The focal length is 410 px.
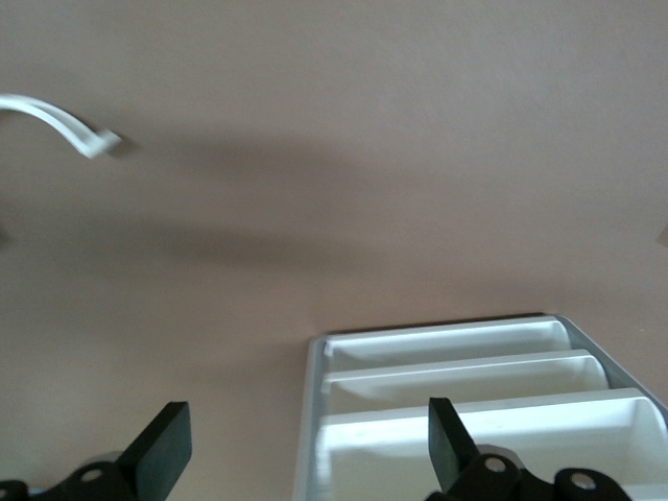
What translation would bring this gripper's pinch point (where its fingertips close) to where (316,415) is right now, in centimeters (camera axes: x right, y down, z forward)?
(-0.7, 7.3, 17.4)

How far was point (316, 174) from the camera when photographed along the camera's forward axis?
0.390m

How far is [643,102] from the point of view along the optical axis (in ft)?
1.217

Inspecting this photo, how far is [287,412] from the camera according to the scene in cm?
49.6

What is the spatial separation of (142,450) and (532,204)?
0.398 metres

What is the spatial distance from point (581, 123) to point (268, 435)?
1.611 feet

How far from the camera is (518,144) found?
1.257ft

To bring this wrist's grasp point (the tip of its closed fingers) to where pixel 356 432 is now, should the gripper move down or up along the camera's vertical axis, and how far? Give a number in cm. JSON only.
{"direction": "down", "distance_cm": 7.3}

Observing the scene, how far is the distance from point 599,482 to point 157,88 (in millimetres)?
402

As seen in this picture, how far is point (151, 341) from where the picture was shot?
45.5 cm

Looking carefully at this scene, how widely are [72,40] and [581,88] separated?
1.483 ft

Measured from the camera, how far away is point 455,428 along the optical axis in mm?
124

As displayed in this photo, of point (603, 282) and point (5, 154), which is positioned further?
point (603, 282)

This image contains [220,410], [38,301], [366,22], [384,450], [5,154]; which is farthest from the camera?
[220,410]

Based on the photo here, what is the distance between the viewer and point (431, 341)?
0.431 m

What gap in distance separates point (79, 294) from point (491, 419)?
0.422 metres

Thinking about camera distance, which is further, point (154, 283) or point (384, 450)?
point (154, 283)

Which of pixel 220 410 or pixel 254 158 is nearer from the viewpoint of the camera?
pixel 254 158

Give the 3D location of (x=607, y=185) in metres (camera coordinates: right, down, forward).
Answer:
(0.269, -0.069, 0.398)

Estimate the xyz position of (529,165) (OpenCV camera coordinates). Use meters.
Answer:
(0.187, -0.087, 0.390)

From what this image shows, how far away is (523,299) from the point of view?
44.3 centimetres

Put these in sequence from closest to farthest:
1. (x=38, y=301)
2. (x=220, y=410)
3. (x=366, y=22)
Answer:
(x=366, y=22) → (x=38, y=301) → (x=220, y=410)

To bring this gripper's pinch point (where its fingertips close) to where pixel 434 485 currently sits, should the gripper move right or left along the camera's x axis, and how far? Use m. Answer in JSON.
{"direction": "right", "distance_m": 0.082}

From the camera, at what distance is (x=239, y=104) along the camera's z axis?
1.201 ft

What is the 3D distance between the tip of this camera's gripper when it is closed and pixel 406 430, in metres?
0.173

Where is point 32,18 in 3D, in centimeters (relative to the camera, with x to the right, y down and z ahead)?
(-25.5, -19.9, 33.8)

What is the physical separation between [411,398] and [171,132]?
0.330m
